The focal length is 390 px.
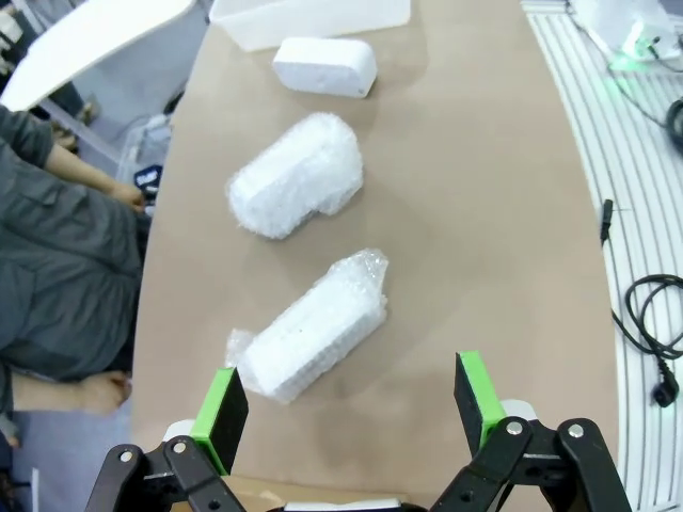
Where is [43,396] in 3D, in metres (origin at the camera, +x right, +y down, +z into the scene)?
(-0.509, 0.227, 0.485)

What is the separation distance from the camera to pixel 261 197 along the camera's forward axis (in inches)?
15.81

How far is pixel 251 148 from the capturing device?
528 millimetres

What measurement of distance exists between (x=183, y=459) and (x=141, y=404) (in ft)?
1.479

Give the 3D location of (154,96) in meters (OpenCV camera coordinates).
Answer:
(-1.207, -1.051, 2.104)

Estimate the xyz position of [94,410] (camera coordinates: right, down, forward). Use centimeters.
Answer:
(-46.2, 27.4, 57.6)

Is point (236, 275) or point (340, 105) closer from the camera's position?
point (236, 275)

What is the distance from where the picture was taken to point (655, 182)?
0.494 metres

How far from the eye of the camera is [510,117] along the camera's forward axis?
17.45 inches

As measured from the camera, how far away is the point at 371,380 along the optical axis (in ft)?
1.298

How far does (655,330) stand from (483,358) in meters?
0.321

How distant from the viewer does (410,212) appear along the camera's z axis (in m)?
0.440

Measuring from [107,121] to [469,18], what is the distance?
256.0 cm

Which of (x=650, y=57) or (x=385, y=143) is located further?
(x=650, y=57)

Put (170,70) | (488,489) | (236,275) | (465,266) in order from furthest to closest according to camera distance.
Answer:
(170,70)
(236,275)
(465,266)
(488,489)

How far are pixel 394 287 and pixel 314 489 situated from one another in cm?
23.6

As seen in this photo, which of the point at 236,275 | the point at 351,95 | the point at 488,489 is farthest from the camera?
the point at 351,95

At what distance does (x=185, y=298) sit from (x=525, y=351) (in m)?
0.417

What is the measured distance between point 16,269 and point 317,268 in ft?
1.430

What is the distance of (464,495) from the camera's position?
7.1cm

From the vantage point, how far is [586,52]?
59.2 cm

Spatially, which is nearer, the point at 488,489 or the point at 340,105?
the point at 488,489

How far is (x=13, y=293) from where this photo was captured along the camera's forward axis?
0.405 m
